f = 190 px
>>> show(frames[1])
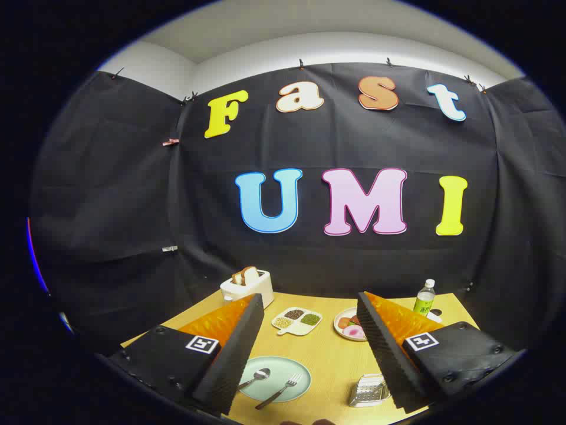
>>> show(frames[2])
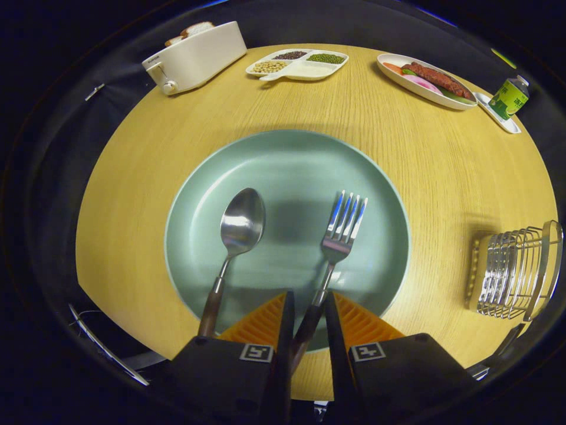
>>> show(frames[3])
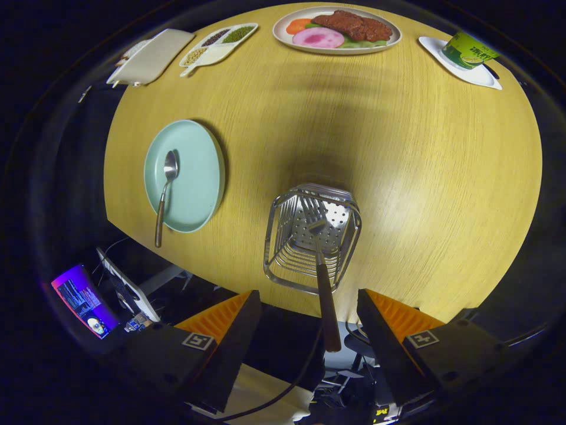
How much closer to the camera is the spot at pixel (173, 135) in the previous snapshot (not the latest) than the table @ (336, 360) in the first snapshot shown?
13.5 centimetres.

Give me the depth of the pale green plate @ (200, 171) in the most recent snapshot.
Approximately 28.5 centimetres.

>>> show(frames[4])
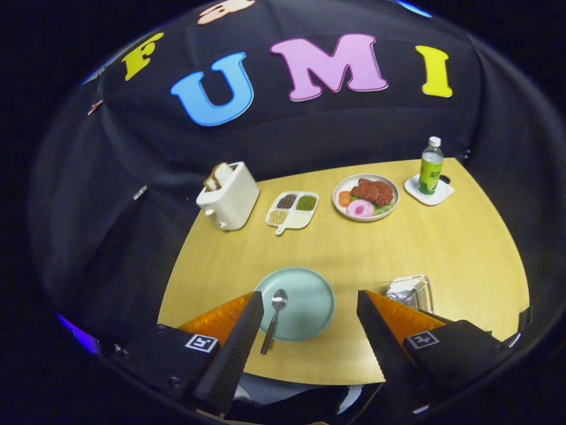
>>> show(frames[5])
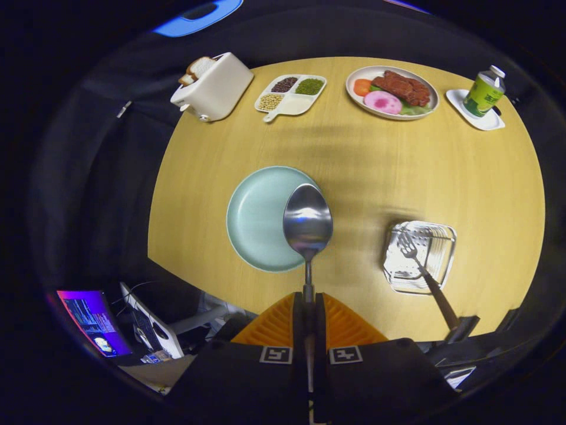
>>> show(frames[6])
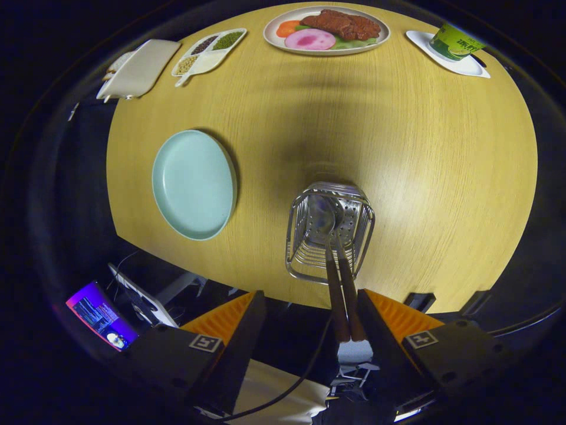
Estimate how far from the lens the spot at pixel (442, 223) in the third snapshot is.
Approximately 19.1 centimetres.

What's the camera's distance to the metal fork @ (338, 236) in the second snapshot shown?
Approximately 14.7 centimetres.

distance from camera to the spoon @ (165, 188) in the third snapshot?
Approximately 31.0 centimetres.

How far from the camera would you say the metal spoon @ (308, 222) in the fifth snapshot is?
Approximately 14.3 centimetres.

